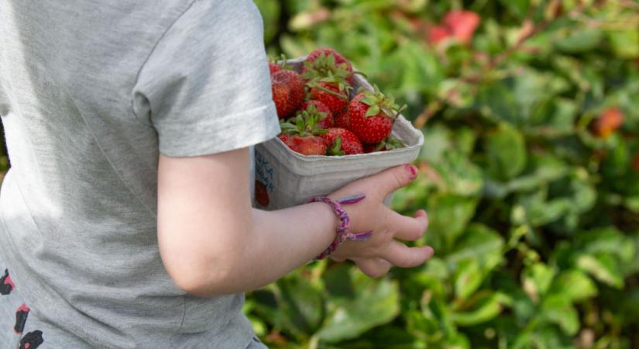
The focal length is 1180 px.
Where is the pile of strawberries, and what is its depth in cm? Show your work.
Pixel: (331, 108)
Edges: (272, 79), (403, 144)
Apparent span = √((403 - 272)² + (144 - 79)²) = 146 px
Real span ≈ 10.9 cm
Depth = focal length × real span / apparent span = 1180 × 10.9 / 146 = 88.1 cm
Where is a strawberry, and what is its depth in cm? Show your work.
Pixel: (372, 115)
Edges: (362, 142), (382, 94)
Apparent span = √((382 - 362)² + (142 - 94)²) = 52 px
Real span ≈ 3.8 cm
Depth = focal length × real span / apparent span = 1180 × 3.8 / 52 = 86.2 cm
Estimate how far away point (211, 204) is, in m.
0.685
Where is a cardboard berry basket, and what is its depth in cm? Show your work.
Pixel: (323, 170)
Edges: (255, 184), (422, 136)
Apparent span = √((422 - 255)² + (184 - 136)²) = 174 px
Real span ≈ 12.3 cm
Depth = focal length × real span / apparent span = 1180 × 12.3 / 174 = 83.4 cm
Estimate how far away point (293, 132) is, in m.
0.850
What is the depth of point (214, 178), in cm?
68.5
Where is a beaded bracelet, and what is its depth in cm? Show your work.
Pixel: (342, 222)
Edges: (330, 254), (344, 198)
Apparent span = √((344 - 330)² + (254 - 198)²) = 58 px
Real span ≈ 4.0 cm
Depth = focal length × real span / apparent span = 1180 × 4.0 / 58 = 81.4 cm
